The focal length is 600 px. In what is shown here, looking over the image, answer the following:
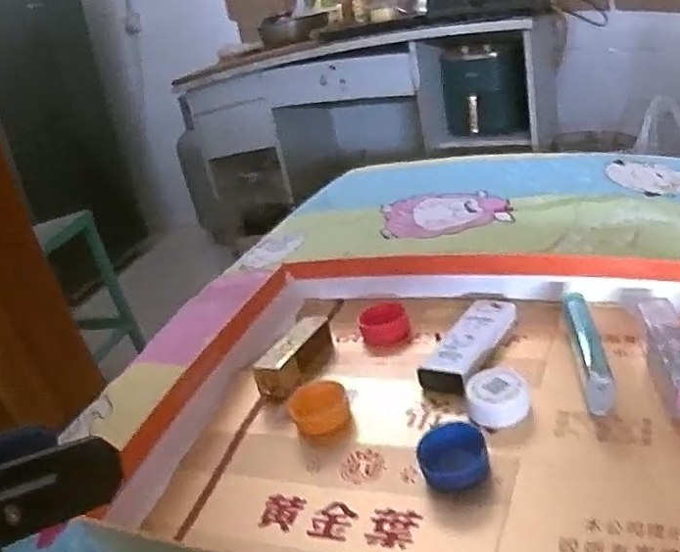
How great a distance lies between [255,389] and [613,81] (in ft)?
6.23

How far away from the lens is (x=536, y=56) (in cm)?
158.8

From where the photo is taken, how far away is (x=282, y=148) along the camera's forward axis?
202.0 cm

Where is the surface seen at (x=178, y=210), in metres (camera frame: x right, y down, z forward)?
(-0.813, -0.356, 2.979)

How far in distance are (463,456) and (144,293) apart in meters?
2.36

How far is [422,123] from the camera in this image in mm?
1779

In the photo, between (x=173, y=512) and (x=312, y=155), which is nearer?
(x=173, y=512)

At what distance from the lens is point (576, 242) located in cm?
42.4

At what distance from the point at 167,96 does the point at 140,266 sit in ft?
2.61

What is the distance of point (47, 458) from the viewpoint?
14.1 centimetres

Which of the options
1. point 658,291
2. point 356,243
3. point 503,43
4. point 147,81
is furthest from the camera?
point 147,81

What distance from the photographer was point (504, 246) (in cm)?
44.4

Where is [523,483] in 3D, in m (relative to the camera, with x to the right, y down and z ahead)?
(0.075, 0.085, 0.232)

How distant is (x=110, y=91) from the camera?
2.73 meters

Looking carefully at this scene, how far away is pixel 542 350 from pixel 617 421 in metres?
0.07

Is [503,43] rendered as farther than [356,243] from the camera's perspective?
Yes

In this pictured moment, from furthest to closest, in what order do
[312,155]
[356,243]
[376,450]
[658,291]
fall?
1. [312,155]
2. [356,243]
3. [658,291]
4. [376,450]

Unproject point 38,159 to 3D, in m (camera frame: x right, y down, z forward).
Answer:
(-1.330, -0.588, 2.401)

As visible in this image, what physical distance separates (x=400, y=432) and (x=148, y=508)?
0.450 ft

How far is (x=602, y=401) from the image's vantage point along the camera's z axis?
0.25 metres

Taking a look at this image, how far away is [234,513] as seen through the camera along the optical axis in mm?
266

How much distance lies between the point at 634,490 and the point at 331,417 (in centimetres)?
14.7

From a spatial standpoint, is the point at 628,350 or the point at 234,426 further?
the point at 234,426
